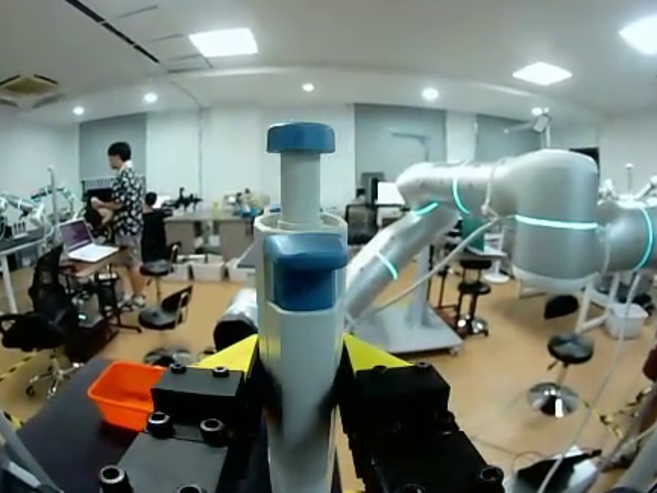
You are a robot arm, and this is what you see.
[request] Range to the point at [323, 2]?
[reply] 195.9 cm
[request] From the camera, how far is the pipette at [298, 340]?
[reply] 7.8 cm
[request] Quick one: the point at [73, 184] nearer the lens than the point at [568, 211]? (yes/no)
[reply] no
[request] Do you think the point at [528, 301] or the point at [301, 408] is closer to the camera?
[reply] the point at [301, 408]
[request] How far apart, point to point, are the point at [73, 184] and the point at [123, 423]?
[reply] 648.6 cm
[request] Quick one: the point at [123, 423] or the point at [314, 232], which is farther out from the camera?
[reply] the point at [123, 423]
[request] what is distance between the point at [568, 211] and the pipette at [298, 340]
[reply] 40.0 cm
